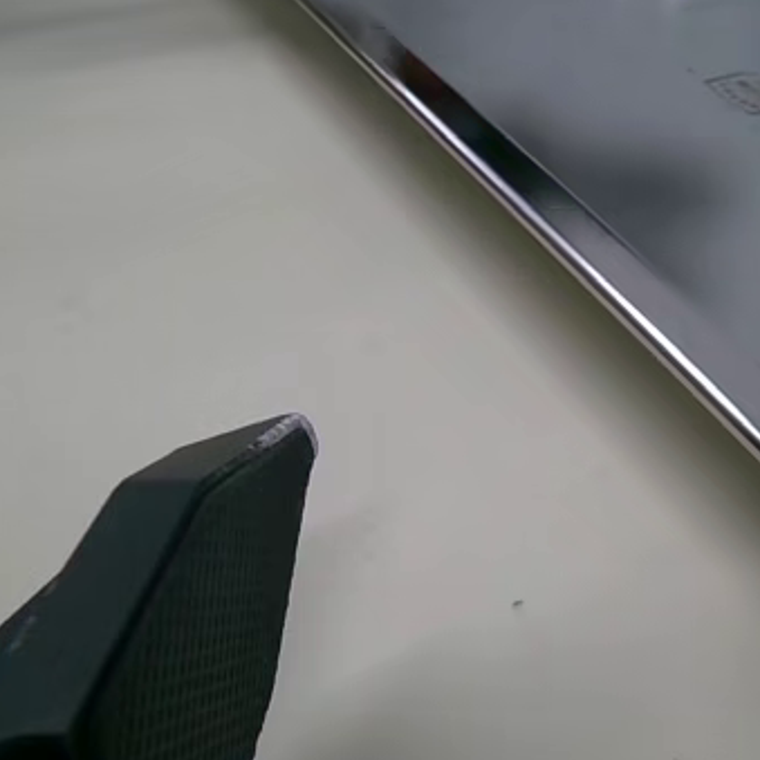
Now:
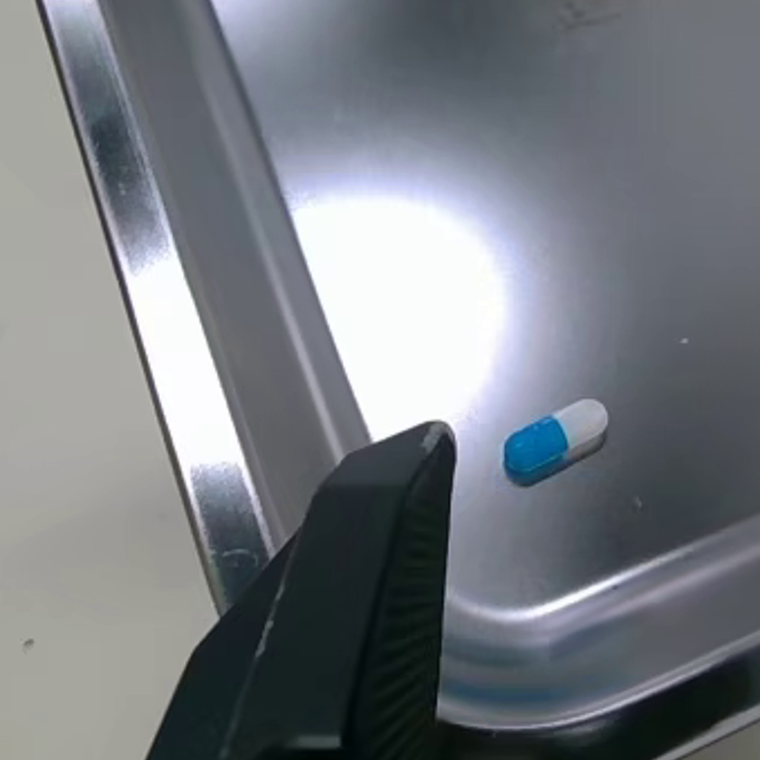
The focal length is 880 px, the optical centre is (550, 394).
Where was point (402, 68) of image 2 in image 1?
[639, 144]
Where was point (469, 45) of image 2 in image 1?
[683, 128]
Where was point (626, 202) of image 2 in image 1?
out of view
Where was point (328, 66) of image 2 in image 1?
[580, 146]
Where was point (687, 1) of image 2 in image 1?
out of view
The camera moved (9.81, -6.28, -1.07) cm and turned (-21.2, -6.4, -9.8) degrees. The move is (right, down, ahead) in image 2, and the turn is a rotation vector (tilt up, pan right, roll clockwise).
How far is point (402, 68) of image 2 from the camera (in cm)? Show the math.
Match in image 1: (639, 144)
Lens distortion: small
Corrected for the turn = (639, 144) rotated by (21.2, 6.4, 9.8) degrees = (853, -246)
Disparity in x = 853 - 402 = 451 px
Pixels from centre = 853 - 550 = 303 px
Depth = (focal length * move right - pixels from centre * move ahead) / disparity = (880 * 9.81 - 303 * (-1.07)) / 451 = (8632.8 - (-324.21)) / 451 = 8957.01 / 451 = 19.9 cm
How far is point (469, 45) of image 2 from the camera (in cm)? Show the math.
Match in image 1: (683, 128)
Lens distortion: small
Corrected for the turn = (683, 128) rotated by (21.2, 6.4, 9.8) degrees = (913, -262)
Disparity in x = 913 - 469 = 444 px
Pixels from centre = 913 - 550 = 363 px
Depth = (focal length * move right - pixels from centre * move ahead) / disparity = (880 * 9.81 - 363 * (-1.07)) / 444 = (8632.8 - (-388.41)) / 444 = 9021.21 / 444 = 20.3 cm
